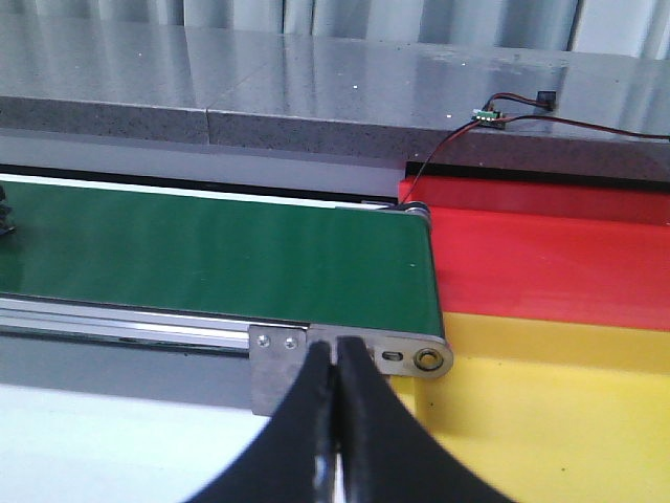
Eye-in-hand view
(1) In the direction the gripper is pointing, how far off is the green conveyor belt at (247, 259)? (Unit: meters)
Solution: about 0.222 meters
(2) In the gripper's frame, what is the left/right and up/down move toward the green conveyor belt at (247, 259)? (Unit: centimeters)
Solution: 6.1 centimeters left / 6.4 centimeters down
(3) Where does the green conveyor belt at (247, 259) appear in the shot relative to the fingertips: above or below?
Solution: above
